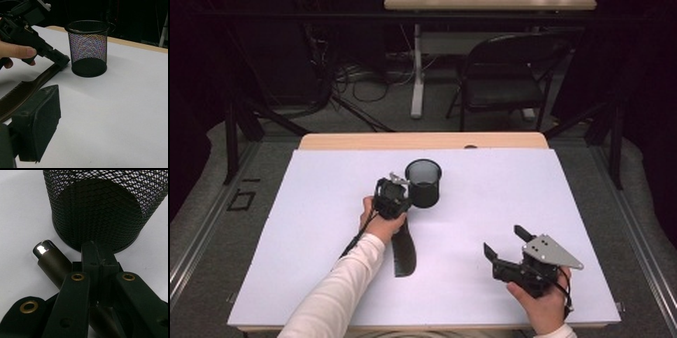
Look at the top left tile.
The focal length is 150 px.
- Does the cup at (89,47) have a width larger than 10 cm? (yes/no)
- No.
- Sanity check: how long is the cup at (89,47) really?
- 123 mm.
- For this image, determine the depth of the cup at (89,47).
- 290 mm.
